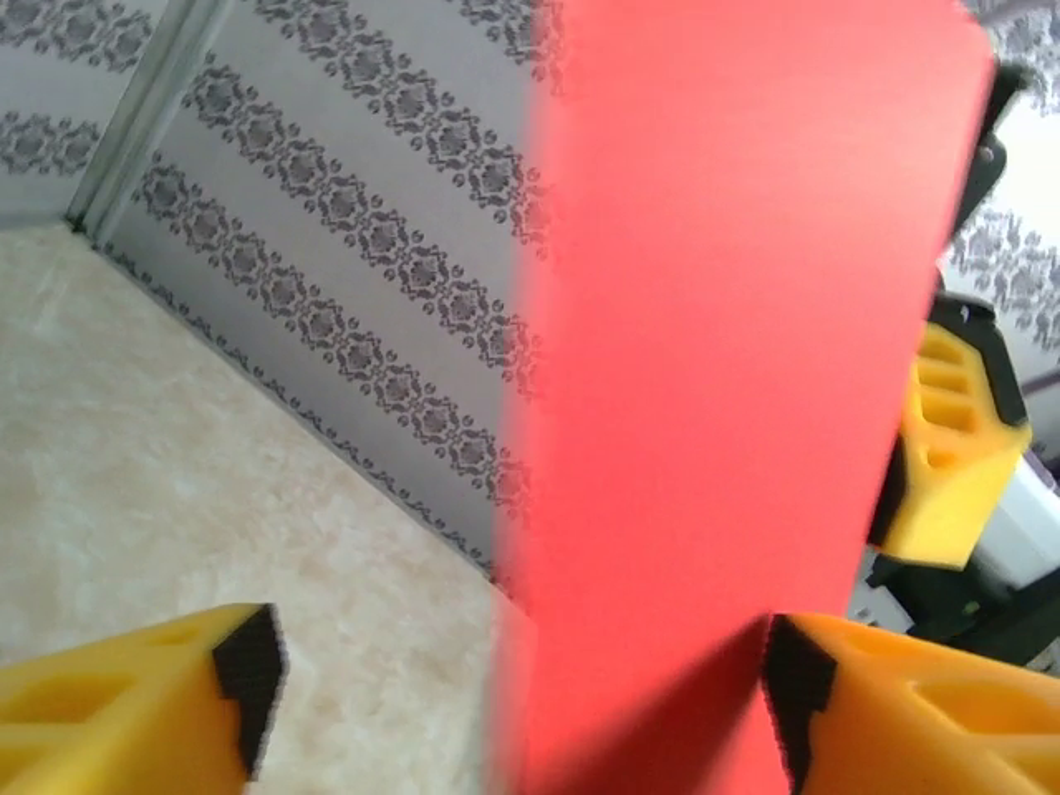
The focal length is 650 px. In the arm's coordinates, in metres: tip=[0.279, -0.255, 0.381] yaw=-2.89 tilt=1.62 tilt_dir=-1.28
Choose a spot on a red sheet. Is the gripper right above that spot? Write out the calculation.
Red sheet: at (737, 517)
Going straight down, the gripper lands at: (524, 640)
Gap right in the image ≈ 0.009 m
Gap up in the image ≈ 0.000 m
Image right, in the arm's axes = (cos(yaw), sin(yaw)) = (cos(-2.89), sin(-2.89)) = (-0.969, -0.249)
Image up, in the arm's axes = (-sin(yaw), cos(yaw)) = (0.249, -0.969)
Move = gap right · image right + gap up · image up = 0.009 · (-0.969, -0.249) + 0.000 · (0.249, -0.969) = (-0.009, -0.002) m
New position = tip + move = (0.279, -0.255) + (-0.009, -0.002) = (0.270, -0.257) m
Distance to move = √((-0.009)² + (-0.002)²) = 0.009 m
Lined up (within 0.02 m)? 0.009 < 0.02, so yes
